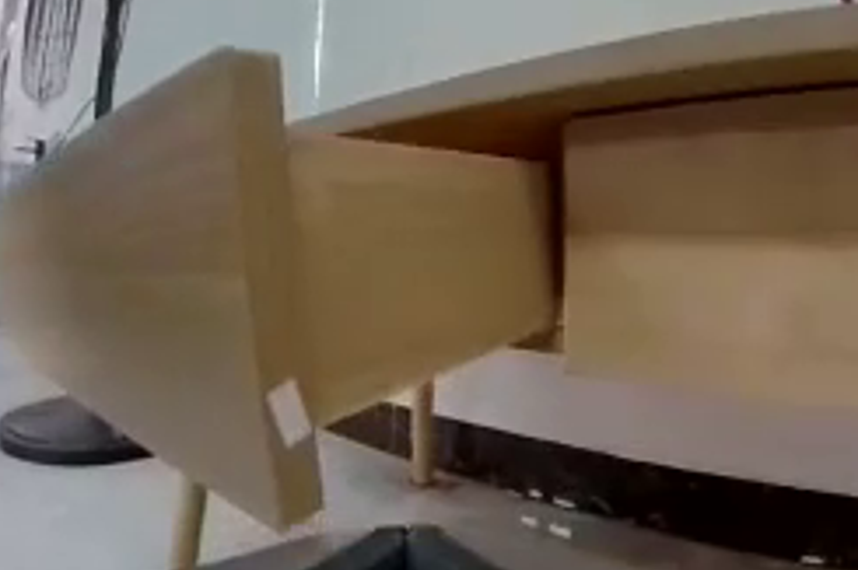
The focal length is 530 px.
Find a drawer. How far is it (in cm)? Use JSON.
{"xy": [218, 274], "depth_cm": 12.3}
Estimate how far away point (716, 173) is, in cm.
19.1
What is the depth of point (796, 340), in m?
0.17
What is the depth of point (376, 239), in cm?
15.6
